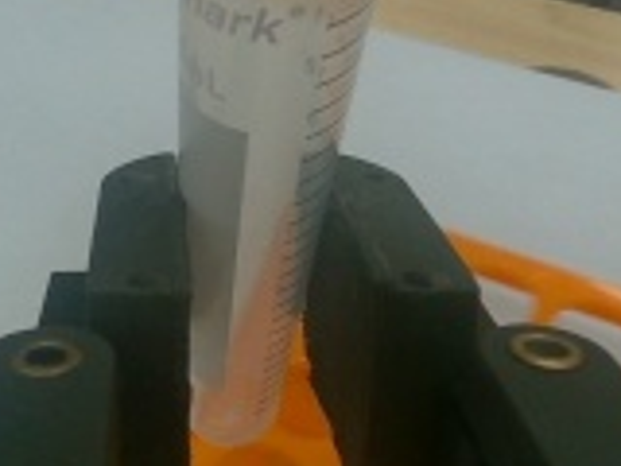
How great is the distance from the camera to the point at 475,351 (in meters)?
0.081

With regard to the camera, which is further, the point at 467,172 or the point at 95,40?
the point at 95,40

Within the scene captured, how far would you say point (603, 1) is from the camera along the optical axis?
152.4 centimetres

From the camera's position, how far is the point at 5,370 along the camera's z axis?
68 millimetres

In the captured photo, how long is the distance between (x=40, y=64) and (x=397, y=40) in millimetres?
151

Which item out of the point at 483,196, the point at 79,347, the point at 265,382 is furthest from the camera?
the point at 483,196

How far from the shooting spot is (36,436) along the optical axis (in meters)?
0.061

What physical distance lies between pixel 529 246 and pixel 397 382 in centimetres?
20.5

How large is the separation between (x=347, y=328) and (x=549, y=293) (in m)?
0.120

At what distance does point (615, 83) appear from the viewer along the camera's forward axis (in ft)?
1.248

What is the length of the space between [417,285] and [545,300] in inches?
4.88

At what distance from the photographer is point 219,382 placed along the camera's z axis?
11.1cm

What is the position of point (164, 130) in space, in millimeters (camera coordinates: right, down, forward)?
(-55, -38, 311)

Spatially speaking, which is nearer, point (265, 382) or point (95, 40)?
point (265, 382)

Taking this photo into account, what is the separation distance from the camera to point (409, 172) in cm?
30.2

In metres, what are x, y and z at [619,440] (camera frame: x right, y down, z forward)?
(0.023, 0.016, 0.068)

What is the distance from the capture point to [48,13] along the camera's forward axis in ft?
1.211

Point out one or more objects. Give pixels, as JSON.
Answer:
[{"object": "orange rack", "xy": [607, 332]}]
